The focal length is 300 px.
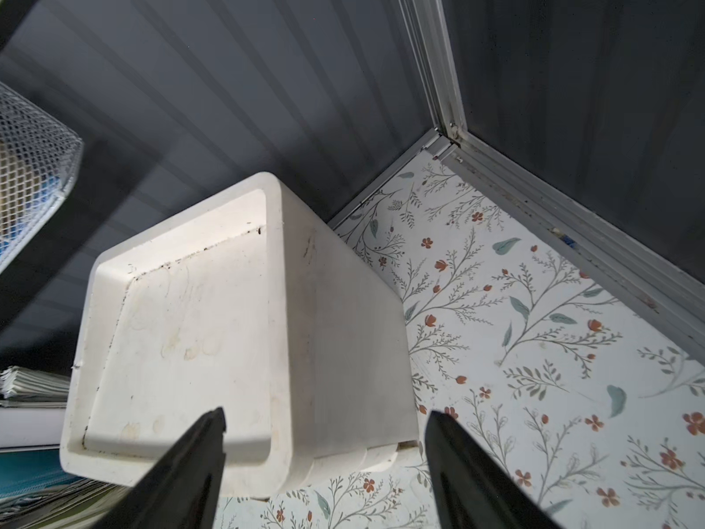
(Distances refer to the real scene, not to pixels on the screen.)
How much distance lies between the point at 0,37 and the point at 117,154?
0.126 meters

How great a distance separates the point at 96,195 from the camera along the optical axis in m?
0.363

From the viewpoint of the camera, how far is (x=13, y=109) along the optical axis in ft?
0.754

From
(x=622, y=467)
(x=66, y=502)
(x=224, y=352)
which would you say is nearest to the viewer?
(x=224, y=352)

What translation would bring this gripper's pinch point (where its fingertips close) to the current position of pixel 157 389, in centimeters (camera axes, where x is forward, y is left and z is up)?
(15.5, 16.7, -5.3)

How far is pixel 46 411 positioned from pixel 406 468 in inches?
18.81

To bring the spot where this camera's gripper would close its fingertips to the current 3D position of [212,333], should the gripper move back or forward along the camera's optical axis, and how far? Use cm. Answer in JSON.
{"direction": "forward", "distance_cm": 14.7}

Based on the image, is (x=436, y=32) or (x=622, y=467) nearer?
(x=622, y=467)

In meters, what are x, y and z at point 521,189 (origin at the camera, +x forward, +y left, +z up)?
(0.452, -0.245, 0.103)

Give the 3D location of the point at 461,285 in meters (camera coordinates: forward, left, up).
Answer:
(0.414, -0.146, -0.026)

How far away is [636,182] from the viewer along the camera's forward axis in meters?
0.321

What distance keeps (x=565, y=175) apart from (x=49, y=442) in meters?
0.771

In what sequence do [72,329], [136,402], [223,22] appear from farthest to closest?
[72,329]
[223,22]
[136,402]

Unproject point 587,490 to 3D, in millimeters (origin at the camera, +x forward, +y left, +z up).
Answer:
(293, -217, -195)

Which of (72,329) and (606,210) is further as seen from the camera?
(72,329)

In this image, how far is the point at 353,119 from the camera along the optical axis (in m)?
0.486

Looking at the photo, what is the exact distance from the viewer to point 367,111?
49.0 cm

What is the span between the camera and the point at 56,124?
25.7cm

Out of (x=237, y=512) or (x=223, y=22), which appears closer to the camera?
(x=223, y=22)

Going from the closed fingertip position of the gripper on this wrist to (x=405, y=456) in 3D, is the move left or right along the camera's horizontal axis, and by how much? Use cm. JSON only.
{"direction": "right", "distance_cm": 6.8}

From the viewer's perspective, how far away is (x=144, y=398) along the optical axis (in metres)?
0.254

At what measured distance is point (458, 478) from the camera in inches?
2.86

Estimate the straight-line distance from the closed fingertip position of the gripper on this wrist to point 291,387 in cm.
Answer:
8.4

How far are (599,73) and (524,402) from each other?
0.303 meters

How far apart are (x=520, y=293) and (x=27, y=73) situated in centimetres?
57.7

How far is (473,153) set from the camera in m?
0.512

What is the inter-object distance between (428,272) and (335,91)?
0.287m
